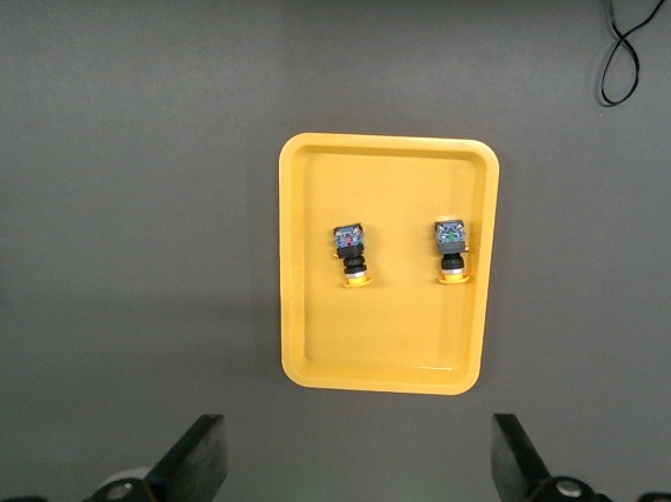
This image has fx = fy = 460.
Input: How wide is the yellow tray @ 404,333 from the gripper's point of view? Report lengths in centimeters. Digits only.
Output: 26.4
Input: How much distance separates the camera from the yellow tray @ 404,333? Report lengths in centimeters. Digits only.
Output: 62.5
